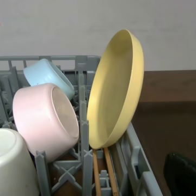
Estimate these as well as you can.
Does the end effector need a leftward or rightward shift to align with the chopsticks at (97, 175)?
right
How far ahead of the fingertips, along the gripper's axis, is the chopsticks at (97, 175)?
Around 10.8 cm to go.
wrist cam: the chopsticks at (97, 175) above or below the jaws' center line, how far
Roughly 13.9 cm down.
